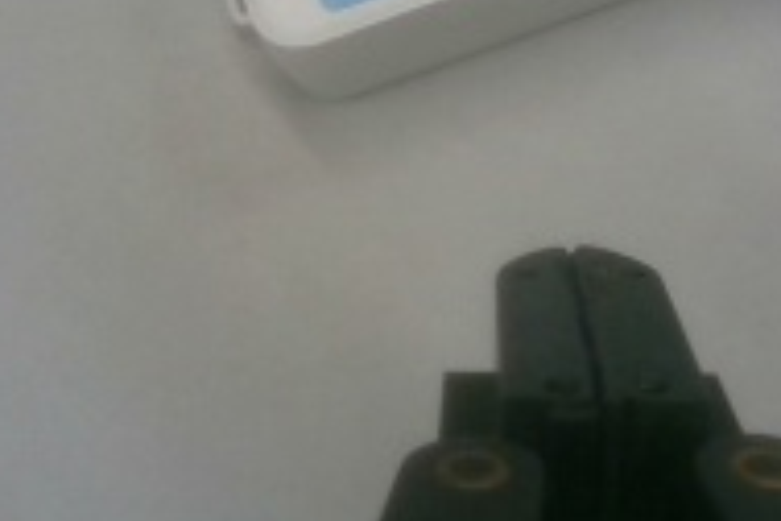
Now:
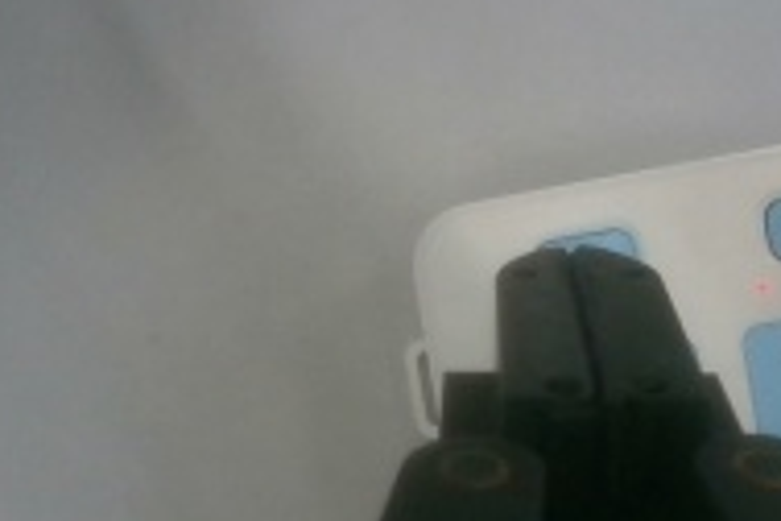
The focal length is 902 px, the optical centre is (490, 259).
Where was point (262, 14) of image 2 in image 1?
out of view
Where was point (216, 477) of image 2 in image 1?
[58, 118]
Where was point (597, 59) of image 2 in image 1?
out of view
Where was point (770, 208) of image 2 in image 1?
out of view
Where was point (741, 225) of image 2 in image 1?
out of view
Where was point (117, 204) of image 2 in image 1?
out of view
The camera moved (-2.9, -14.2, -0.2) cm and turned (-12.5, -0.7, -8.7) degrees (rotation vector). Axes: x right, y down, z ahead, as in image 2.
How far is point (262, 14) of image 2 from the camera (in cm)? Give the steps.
Match in image 1: out of view, so can't triangulate
Depth ≈ 20.0 cm
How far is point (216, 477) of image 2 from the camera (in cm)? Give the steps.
Match in image 1: (58, 118)
Lens distortion: small
Without the rotation = (58, 118) rotated by (12.5, 0.7, 8.7) degrees = (86, -161)
Parallax in y = -161 - 477 = -638 px
Pixels from centre = -161 - 259 = -420 px
Depth = (focal length · move down - pixels from centre · move ahead) / parallax = (902 · (-14.2) - (-420) · (-0.2)) / (-638) = (-12808.4 - 84) / (-638) = -12892.4 / (-638) = 20.2 cm
